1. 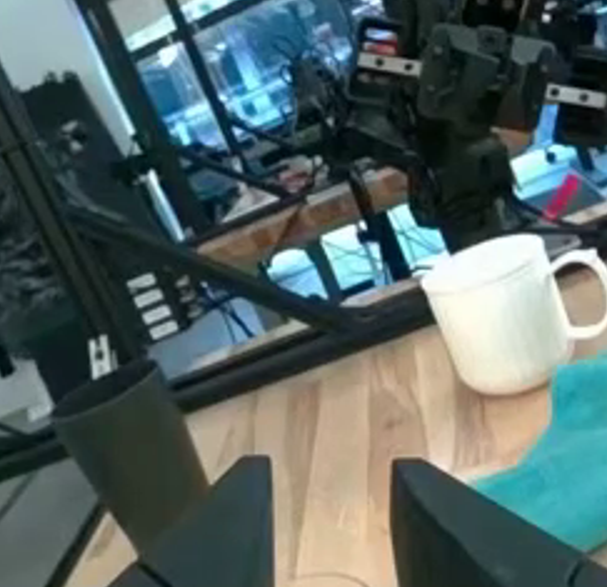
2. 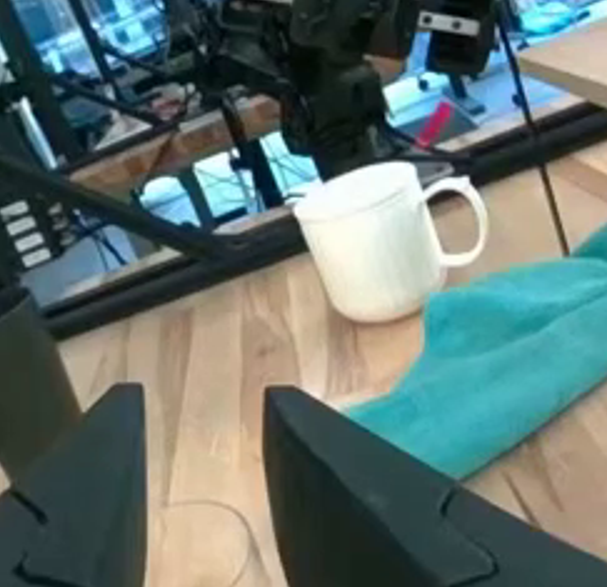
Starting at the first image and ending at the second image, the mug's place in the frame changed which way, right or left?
Left.
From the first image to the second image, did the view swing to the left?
No.
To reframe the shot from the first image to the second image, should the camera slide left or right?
Right.
